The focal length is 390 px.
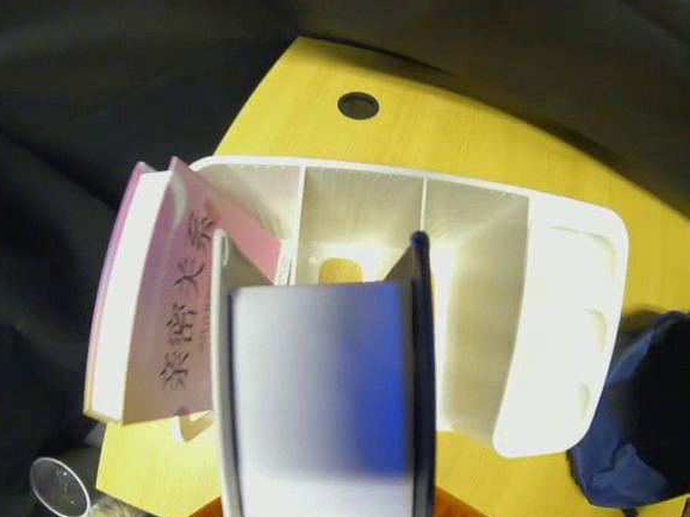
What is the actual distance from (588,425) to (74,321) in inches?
33.85

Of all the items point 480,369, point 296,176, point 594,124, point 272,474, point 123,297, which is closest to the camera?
point 272,474

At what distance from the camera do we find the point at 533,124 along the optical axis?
50.8 cm

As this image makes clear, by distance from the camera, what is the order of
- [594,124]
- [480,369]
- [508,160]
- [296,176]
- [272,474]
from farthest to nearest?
[508,160]
[594,124]
[480,369]
[296,176]
[272,474]

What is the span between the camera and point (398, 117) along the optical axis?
0.492 metres

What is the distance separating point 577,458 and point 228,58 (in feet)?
2.734

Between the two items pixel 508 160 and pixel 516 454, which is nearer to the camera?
pixel 516 454

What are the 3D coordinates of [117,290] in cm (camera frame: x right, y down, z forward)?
(-12.2, 1.5, 17.8)

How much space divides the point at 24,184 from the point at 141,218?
39.9 cm

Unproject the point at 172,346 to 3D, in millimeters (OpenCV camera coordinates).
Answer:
(-104, 57, 206)

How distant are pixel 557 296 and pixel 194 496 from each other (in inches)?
17.93

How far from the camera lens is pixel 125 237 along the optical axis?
187mm

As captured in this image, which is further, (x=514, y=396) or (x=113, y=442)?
(x=113, y=442)

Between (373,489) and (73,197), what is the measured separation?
63.6 centimetres

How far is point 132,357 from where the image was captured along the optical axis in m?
0.171

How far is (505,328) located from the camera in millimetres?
274

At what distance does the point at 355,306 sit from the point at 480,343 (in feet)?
0.933

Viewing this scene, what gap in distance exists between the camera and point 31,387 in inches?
22.17

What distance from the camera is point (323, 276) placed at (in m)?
0.421

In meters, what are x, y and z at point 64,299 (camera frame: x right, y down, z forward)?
(-0.528, 0.066, 0.576)

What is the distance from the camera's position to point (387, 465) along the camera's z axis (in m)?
0.064

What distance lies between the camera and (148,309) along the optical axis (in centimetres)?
18.6

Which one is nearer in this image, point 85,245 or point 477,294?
point 477,294
